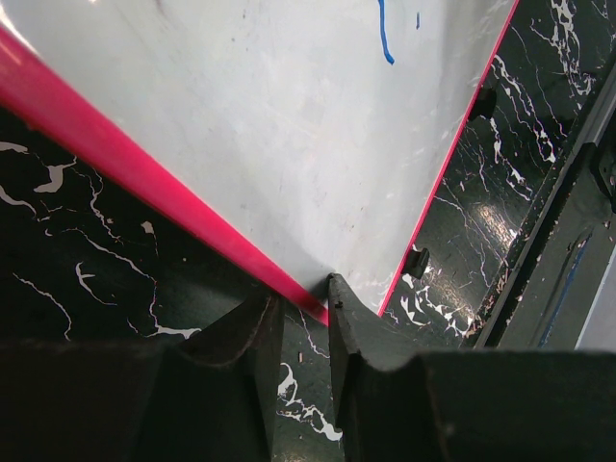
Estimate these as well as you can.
Query: Measure the sideways offset of the blue marker at x=386, y=50 from the jaws.
Result: Best guess: 27 mm right.
Query: What is the remaining forward travel for the fingers to reach the blue marker at x=386, y=50?
Result: 43 mm.
